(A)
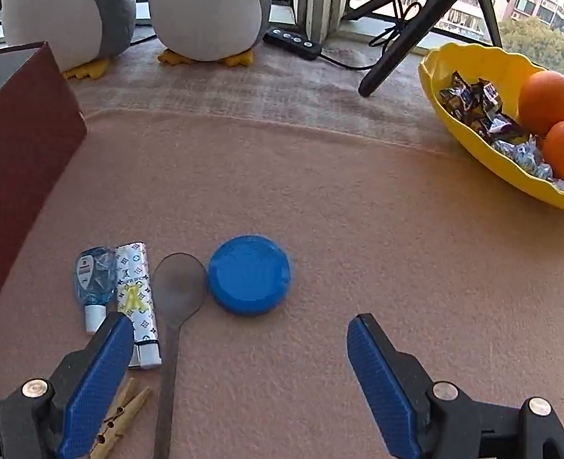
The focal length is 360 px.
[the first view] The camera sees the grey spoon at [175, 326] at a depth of 20 cm.
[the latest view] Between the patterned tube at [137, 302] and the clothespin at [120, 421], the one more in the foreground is the clothespin.
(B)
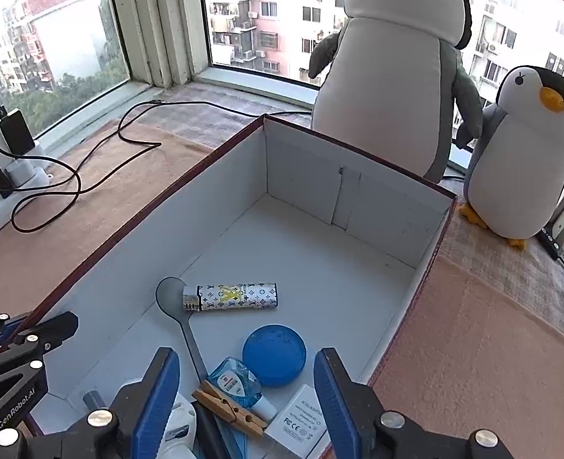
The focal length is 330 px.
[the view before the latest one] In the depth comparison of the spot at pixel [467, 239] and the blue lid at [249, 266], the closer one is the blue lid at [249, 266].
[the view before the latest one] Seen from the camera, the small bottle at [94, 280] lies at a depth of 19 cm.
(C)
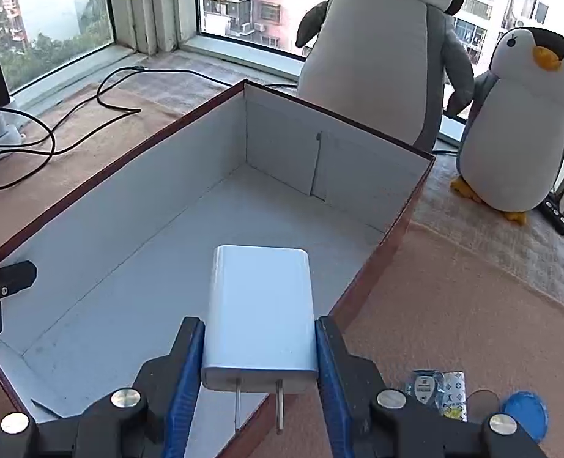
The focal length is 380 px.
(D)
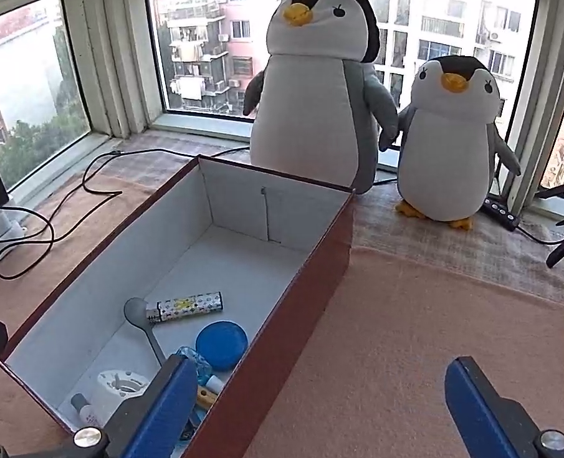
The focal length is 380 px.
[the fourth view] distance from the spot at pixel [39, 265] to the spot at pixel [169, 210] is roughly 23 cm
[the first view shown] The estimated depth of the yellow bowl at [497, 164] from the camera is 24 cm.
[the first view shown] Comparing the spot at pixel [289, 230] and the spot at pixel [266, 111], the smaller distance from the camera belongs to the spot at pixel [289, 230].
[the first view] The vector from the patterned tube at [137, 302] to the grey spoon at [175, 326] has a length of 3 cm.
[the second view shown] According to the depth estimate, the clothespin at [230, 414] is 20 cm from the camera.
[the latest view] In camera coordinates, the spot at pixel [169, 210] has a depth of 41 cm.
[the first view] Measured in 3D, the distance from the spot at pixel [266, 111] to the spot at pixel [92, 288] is 21 cm.
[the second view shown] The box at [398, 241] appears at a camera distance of 30 cm.
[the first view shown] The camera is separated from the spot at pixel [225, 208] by 25 cm.
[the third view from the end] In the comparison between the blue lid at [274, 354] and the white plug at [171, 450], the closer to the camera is the white plug.
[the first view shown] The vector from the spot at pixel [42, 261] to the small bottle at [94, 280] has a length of 6 cm.
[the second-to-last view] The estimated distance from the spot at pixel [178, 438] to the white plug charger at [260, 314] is 5 cm.
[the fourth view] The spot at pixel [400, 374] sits 32 cm from the camera.
